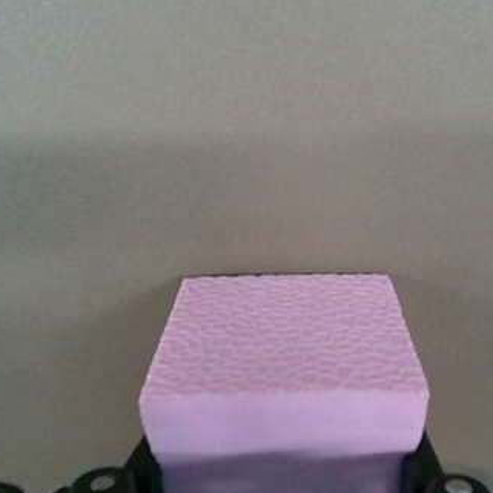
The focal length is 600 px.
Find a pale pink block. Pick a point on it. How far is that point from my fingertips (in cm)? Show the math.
Where the fingertips would meet: at (291, 449), depth ≈ 16.4 cm
Pale pink block: at (284, 398), depth ≈ 11.4 cm
Forward = object depth - fingertip depth = 11.4 - 16.4 = -5.0 cm
Right of the fingertips ≈ 0.2 cm
Down from the fingertips ≈ -2.9 cm
Straight-line distance = √(forward² + right² + down²) = √((-5.0)² + 0.2² + (-2.9)²) = 5.8 cm
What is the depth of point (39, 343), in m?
0.178
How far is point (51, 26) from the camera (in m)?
0.155
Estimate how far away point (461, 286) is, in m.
0.175
